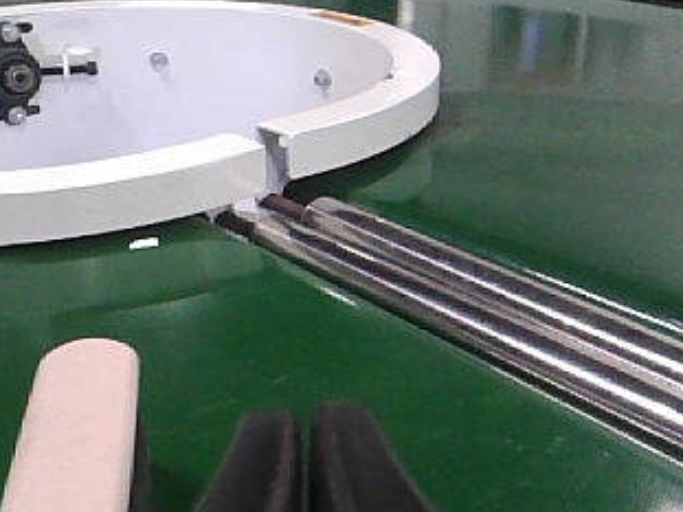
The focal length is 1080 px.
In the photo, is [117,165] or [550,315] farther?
[117,165]

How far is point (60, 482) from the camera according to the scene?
323 mm

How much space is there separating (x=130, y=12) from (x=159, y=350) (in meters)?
0.696

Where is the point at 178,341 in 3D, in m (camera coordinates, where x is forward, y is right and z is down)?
(0.526, -0.079, 0.041)

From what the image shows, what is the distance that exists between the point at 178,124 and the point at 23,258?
1.794ft

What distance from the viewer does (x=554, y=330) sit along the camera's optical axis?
1.769ft

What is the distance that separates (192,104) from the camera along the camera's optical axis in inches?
44.80

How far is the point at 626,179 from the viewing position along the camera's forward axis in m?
0.747

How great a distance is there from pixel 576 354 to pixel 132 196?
0.273 m

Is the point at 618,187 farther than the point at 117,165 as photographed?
Yes

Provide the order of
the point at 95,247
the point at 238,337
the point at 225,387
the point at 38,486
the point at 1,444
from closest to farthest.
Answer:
the point at 38,486
the point at 1,444
the point at 225,387
the point at 238,337
the point at 95,247

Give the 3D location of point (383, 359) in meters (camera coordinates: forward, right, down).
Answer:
(0.511, 0.020, 0.048)

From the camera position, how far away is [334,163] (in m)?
0.732

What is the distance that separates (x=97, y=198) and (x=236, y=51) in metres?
0.524

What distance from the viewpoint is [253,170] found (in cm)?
68.0

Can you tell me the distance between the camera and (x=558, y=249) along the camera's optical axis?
2.094 feet

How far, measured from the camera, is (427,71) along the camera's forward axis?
85.8 centimetres

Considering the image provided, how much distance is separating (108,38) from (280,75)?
0.632 feet

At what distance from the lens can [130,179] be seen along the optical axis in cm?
63.3

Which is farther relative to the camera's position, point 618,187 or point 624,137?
point 624,137

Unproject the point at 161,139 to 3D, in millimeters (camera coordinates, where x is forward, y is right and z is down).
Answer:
(1145, -191, -124)

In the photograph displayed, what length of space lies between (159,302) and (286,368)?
0.098 meters

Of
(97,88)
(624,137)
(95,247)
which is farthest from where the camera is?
(97,88)
